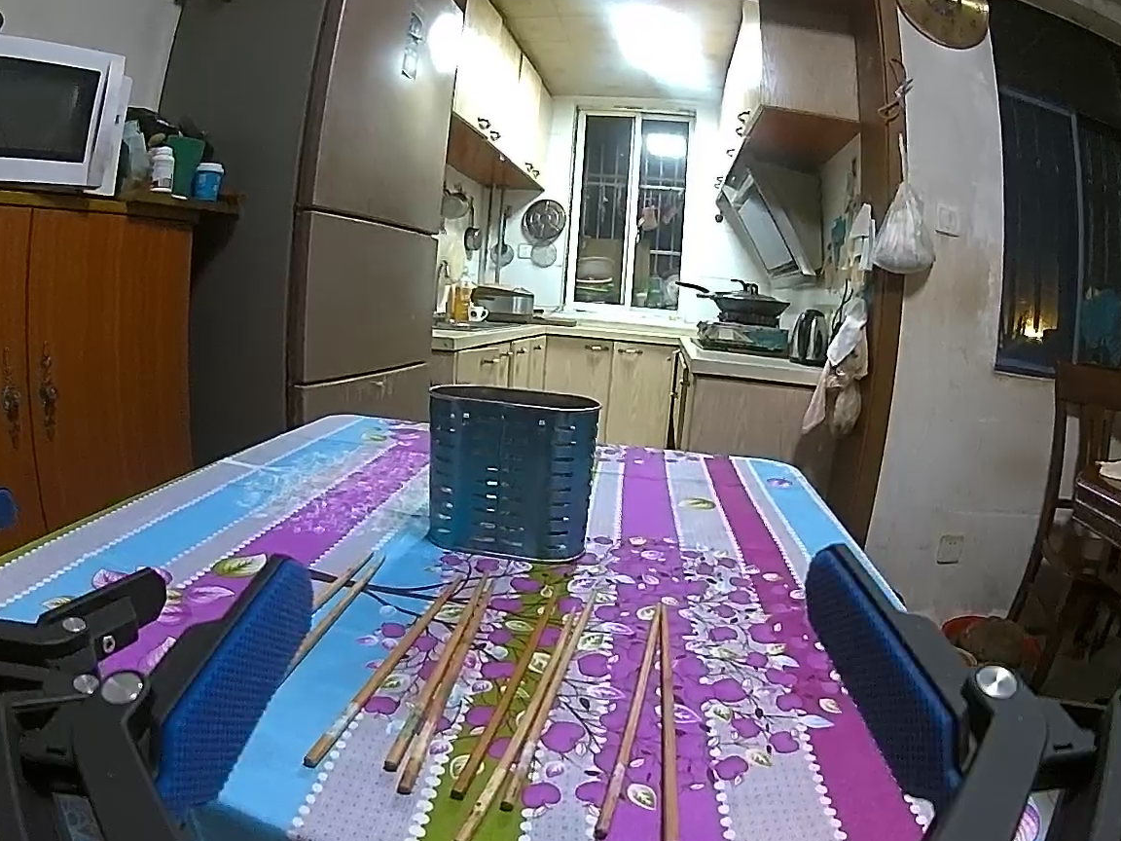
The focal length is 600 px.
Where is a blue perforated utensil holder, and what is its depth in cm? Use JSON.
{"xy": [510, 476], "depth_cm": 50.7}
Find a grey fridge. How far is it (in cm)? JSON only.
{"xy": [315, 80], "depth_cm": 102.4}
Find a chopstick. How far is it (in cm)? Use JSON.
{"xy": [391, 660], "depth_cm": 34.2}
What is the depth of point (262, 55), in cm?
106.2
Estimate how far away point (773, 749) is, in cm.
28.1
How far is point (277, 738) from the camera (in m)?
0.257
